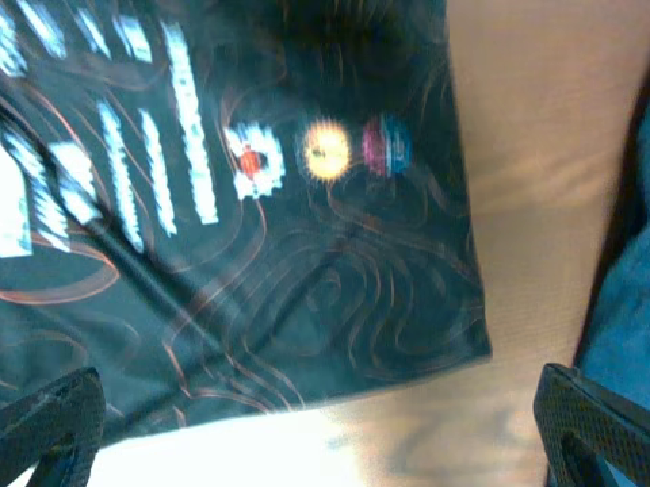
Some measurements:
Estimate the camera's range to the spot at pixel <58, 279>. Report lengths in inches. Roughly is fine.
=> ~12 inches
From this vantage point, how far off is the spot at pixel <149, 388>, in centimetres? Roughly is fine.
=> ~32 centimetres
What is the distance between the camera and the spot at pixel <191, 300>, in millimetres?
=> ~327 millimetres
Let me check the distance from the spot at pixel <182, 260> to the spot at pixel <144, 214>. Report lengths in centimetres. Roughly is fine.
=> ~4 centimetres
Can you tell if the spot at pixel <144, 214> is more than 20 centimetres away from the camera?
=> yes
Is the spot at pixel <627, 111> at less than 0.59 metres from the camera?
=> yes
